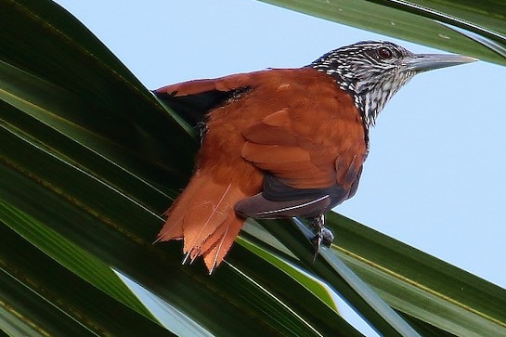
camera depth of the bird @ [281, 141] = 23 inches
